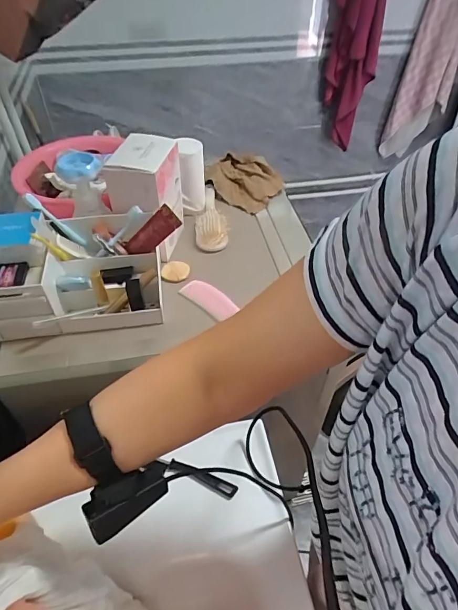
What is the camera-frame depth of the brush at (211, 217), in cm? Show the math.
Edge pixels: (211, 184), (211, 253)
Real size parallel to the image plane ≈ 14.0 cm
Apparent size = 253 - 184 = 69 px
Focal length ≈ 410 px
Distance = focal length · real size / apparent size = 410 · 14.0 / 69 = 83.2 cm
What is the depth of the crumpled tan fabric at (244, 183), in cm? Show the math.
Edge pixels: (219, 159), (265, 208)
Real size parallel to the image plane ≈ 15.1 cm
Apparent size = √((265 - 219)² + (208 - 159)²) = 67 px
Distance = focal length · real size / apparent size = 410 · 15.1 / 67 = 92.4 cm
